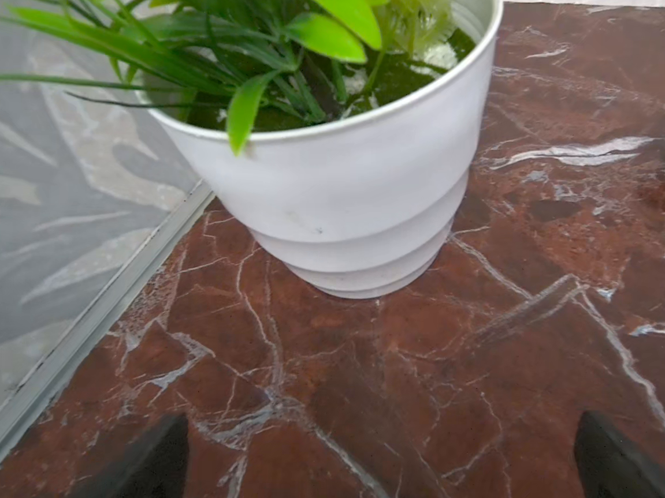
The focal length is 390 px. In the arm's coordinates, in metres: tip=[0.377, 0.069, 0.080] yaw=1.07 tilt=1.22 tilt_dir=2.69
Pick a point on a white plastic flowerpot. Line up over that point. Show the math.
White plastic flowerpot: at (356, 194)
Spot straight below the gripper: (402, 497)
Gap right in the image: about -0.004 m
Gap up in the image: about 0.059 m
Image right, in the arm's axes = (cos(yaw), sin(yaw)) = (cos(1.07), sin(1.07)) = (0.480, 0.877)
Image up, in the arm's axes = (-sin(yaw), cos(yaw)) = (-0.877, 0.480)
Move = gap right * image right + gap up * image up = -0.004 * (0.480, 0.877) + 0.059 * (-0.877, 0.480) = (-0.054, 0.025) m
Goal = tip + move = (0.377, 0.069) + (-0.054, 0.025) = (0.323, 0.094) m
Distance to move = sqrt((-0.054)^2 + 0.025^2) = 0.060 m
Already lined up (within 0.02 m)? 0.060 >= 0.02, so no
